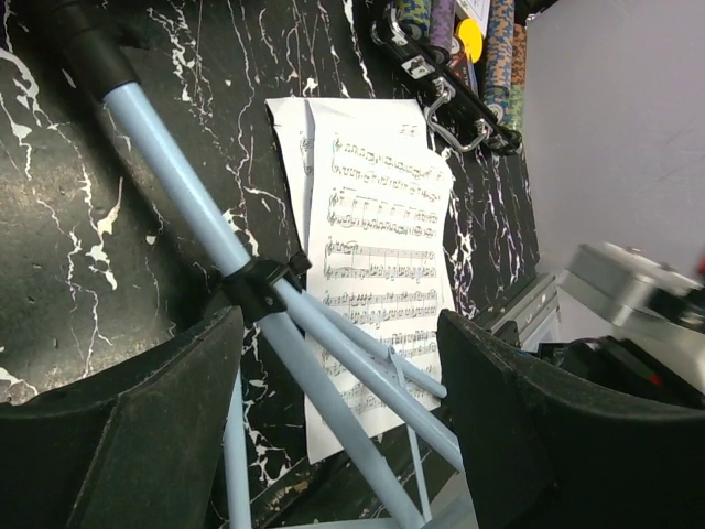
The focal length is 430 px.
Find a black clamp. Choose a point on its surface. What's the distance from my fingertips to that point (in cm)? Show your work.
Where the fingertips would meet: pixel (338, 320), depth ≈ 14.9 cm
Black clamp: pixel (248, 289), depth ≈ 23.8 cm
Forward = object depth − fingertip depth = 23.8 − 14.9 = 8.9 cm
Right of the fingertips ≈ -5.1 cm
Down from the fingertips ≈ -0.6 cm
Distance = √(forward² + right² + down²) = √(8.9² + (-5.1)² + (-0.6)²) = 10.3 cm
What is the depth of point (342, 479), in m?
0.38
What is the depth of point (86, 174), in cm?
23.6
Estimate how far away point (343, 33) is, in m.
0.39
